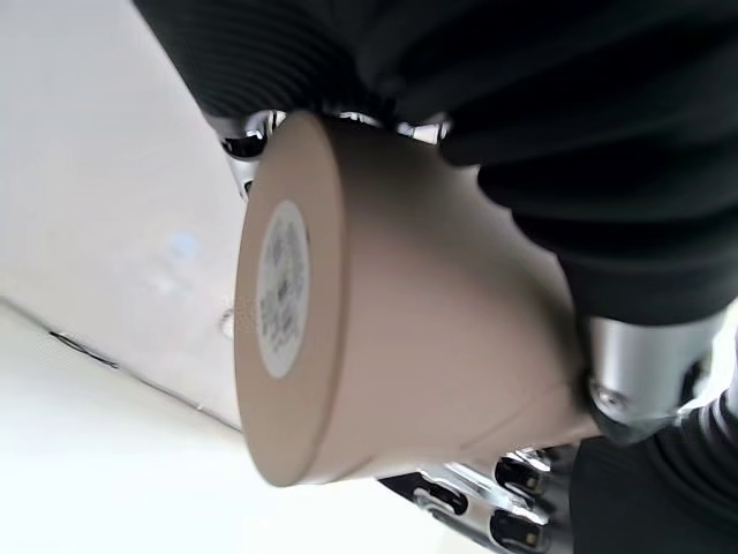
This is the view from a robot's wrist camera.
Of the surface at (554,307) and the surface at (602,261), the one with the larger depth is the surface at (554,307).
Of the surface at (122,149) and the surface at (446,433), the one with the larger depth is the surface at (122,149).
Of the surface at (59,371) and the surface at (685,157), the one with the larger depth is the surface at (59,371).
The distance of the surface at (59,371) from the surface at (122,149) is about 0.361 meters.
The camera is separated from the surface at (692,447) by 0.132 meters.
A string stretched from the surface at (602,261) to the surface at (692,447) would measure 0.122 meters.
Straight-line distance, the surface at (685,157) to the surface at (554,307): 0.043 meters.
